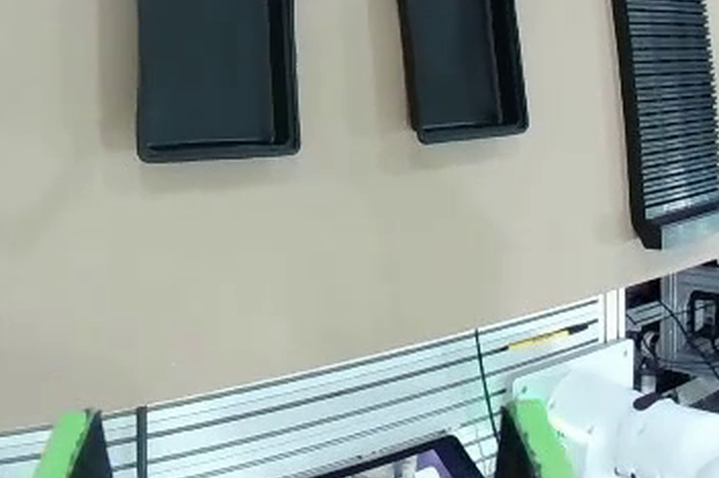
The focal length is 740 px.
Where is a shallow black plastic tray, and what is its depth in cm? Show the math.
Position in the image: (217, 72)
Edges: (140, 43), (294, 39)
Size in the image = sqrt((294 - 140)^2 + (43 - 39)^2) = 154 px
Actual size ≈ 12.9 cm
Depth = focal length * actual size / size in the image = 740 * 12.9 / 154 = 62.0 cm
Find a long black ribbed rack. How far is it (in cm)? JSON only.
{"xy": [658, 3], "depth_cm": 82.6}
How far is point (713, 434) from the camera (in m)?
0.757
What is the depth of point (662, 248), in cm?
80.8
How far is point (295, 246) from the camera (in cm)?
65.2
